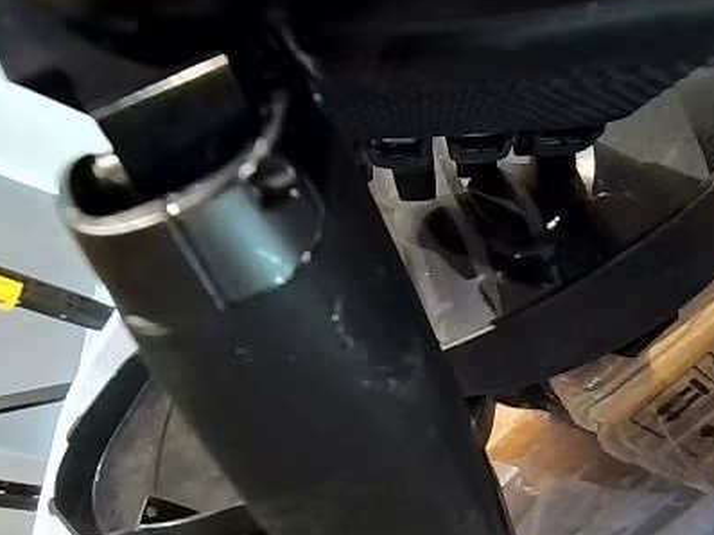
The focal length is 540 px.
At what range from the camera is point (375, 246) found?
6.4 cm

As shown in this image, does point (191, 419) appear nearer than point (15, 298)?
Yes

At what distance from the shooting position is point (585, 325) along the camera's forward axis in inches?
4.80

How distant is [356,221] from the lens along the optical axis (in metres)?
0.062

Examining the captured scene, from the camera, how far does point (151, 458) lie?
320 millimetres

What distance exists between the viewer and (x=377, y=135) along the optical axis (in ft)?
0.218

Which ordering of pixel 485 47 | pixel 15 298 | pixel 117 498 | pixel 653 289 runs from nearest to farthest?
pixel 485 47 < pixel 653 289 < pixel 117 498 < pixel 15 298

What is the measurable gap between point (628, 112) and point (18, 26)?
0.062 m

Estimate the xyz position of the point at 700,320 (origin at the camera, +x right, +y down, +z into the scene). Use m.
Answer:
(0.088, 0.013, 0.130)

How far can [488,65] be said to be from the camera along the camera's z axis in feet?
0.179

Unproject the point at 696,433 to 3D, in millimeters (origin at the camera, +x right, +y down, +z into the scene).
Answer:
(102, 50, 148)

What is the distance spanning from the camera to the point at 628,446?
0.479 ft

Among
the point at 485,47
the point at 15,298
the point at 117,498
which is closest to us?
the point at 485,47

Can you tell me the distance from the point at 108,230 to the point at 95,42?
1.7 cm

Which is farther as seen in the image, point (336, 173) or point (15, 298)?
point (15, 298)

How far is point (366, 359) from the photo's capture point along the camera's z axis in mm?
62

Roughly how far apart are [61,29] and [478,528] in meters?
0.076

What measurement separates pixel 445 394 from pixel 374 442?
0.48 inches

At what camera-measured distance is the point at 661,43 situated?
0.167 ft

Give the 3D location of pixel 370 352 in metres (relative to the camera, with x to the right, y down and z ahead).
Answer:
(0.002, 0.010, 0.062)

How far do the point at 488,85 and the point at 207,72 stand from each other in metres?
0.027

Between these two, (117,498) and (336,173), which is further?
(117,498)
